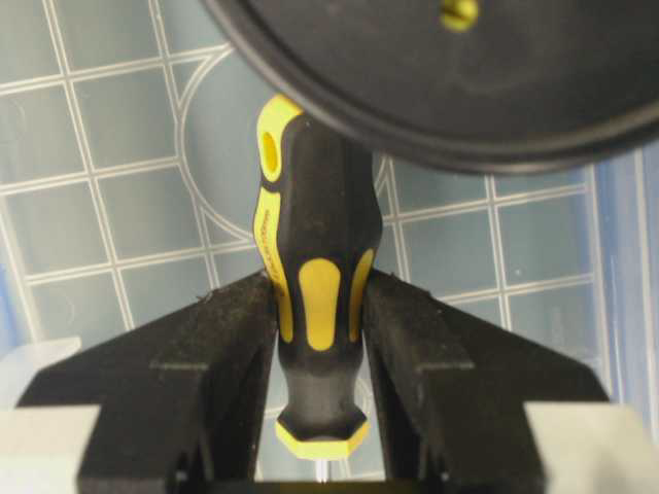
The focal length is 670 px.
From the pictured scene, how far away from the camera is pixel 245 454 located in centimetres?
12.4

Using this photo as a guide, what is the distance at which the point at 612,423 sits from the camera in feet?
0.26

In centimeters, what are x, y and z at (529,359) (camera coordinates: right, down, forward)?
(2.8, 1.4, 9.2)

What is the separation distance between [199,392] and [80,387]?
0.01 m

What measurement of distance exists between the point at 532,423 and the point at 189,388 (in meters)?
0.04

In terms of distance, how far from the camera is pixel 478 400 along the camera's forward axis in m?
0.08

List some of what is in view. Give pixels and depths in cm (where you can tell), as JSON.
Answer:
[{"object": "screwdriver", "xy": [310, 283], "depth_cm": 13.2}, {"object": "toolbox", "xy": [114, 175]}]

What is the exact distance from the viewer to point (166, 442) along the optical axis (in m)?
0.08

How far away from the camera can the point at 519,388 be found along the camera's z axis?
8.3 centimetres

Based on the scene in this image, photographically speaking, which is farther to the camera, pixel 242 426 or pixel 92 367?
pixel 242 426

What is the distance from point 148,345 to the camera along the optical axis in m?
0.10

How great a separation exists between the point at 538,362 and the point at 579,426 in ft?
0.04

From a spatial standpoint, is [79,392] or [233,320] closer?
[79,392]

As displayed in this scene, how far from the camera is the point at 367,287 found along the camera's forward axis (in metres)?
0.14

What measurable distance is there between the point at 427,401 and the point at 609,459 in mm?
22

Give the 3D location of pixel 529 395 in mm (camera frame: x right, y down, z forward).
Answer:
(25, 17, 81)

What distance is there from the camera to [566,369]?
0.288 ft
